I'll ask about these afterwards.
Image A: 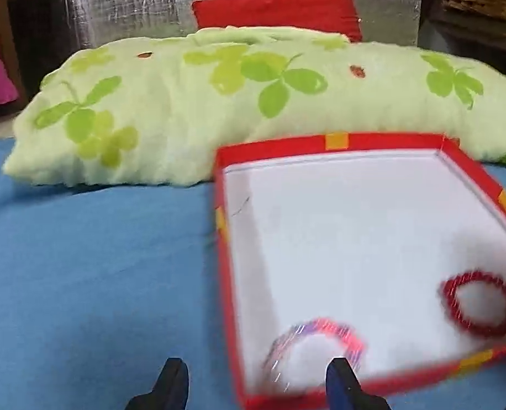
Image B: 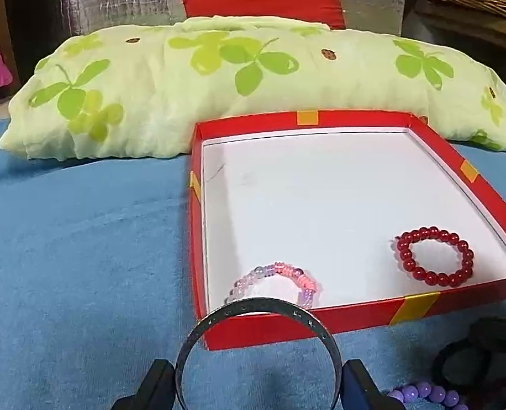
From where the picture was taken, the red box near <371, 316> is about 17.6 centimetres away.
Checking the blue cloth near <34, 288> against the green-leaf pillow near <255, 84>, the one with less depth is the blue cloth.
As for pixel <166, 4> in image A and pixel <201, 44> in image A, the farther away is pixel <166, 4> in image A.
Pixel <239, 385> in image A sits 13.9 centimetres from the camera.
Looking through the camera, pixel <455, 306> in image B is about 18.7 centimetres away.
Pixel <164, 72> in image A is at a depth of 34.9 centimetres.
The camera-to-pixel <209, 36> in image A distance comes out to 66.4 centimetres.
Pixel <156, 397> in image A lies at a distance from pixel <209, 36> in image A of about 72.3 centimetres.
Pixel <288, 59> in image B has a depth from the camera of 37.0 centimetres.
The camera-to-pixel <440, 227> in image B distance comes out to 25.5 centimetres.
